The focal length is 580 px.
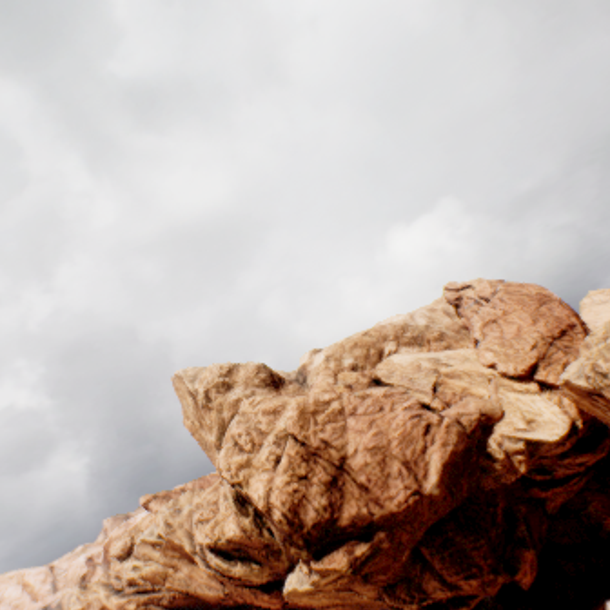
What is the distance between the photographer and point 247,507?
56.4 metres

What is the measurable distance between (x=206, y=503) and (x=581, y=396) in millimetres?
46939

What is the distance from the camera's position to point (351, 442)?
2077 inches

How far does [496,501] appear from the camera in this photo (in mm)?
58939

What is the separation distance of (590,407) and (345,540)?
971 inches

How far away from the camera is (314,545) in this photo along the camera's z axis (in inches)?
2111

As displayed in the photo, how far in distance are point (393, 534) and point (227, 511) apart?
27615 mm

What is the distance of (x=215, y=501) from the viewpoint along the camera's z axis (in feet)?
248

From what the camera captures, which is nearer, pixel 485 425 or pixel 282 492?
pixel 282 492

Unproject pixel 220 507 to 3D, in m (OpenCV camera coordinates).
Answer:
(-11.05, 25.74, 74.26)

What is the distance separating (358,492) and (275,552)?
2556 cm

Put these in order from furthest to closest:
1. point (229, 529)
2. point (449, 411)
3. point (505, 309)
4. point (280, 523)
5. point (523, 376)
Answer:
point (229, 529) → point (505, 309) → point (523, 376) → point (449, 411) → point (280, 523)

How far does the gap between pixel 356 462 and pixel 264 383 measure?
16.7m

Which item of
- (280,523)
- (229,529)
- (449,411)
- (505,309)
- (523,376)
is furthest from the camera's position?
(229,529)

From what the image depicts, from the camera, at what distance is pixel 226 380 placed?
64.7 metres

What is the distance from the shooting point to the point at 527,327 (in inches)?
2500

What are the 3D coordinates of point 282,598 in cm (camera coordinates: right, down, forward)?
(-347, 3926, 7972)

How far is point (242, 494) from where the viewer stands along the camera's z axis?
5478cm

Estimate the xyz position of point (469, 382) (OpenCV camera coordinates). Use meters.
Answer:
(16.20, 7.77, 61.13)

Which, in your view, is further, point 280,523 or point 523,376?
point 523,376

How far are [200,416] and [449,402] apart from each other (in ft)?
94.0

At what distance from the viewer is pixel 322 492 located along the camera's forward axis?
51701mm

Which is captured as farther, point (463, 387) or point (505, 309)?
point (505, 309)
